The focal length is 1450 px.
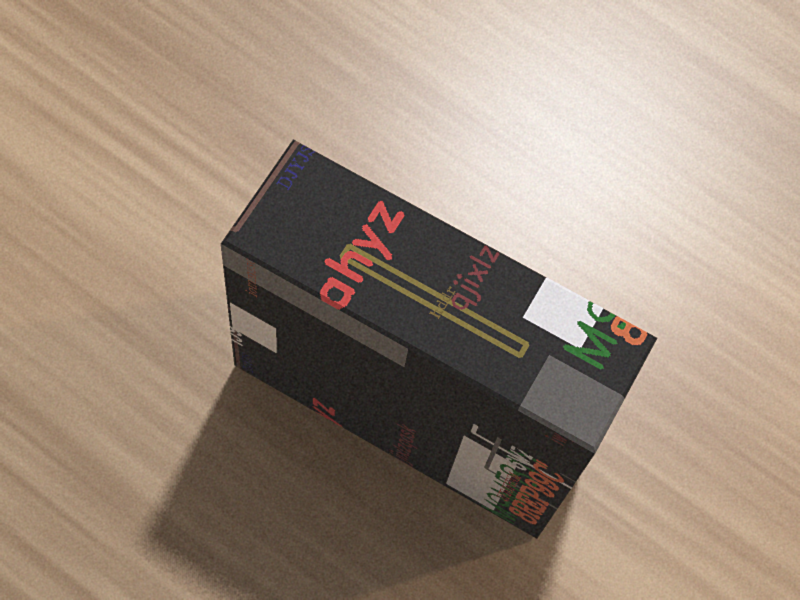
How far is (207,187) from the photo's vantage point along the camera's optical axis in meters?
0.364

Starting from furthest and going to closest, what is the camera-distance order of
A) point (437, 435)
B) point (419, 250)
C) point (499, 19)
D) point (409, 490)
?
point (499, 19) > point (409, 490) > point (437, 435) > point (419, 250)

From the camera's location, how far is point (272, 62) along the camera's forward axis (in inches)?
14.91

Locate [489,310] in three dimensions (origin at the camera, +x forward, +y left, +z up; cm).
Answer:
(27.9, -1.7, -0.2)

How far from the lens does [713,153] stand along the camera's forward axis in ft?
1.238

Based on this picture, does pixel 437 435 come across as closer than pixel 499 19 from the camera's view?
Yes

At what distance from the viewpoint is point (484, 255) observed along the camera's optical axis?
11.14 inches

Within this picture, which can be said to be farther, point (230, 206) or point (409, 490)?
point (230, 206)

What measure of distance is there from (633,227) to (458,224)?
0.045 metres

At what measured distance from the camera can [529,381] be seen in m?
0.274

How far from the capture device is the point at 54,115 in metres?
0.369

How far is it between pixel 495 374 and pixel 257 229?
5.4cm

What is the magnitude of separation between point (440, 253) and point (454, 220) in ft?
0.274

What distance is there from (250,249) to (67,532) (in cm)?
9.2

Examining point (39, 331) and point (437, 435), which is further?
point (39, 331)

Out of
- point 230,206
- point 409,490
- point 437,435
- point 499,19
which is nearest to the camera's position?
point 437,435

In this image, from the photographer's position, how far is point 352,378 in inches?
12.11

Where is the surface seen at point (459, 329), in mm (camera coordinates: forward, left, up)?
(277, -11, -6)

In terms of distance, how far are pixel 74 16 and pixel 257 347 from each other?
115 millimetres

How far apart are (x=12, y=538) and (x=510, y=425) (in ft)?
0.400

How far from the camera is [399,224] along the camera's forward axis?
28.4 cm

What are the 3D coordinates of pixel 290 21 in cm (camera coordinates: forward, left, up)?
(38.4, 2.9, 7.4)

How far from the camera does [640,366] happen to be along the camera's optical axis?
27.7cm
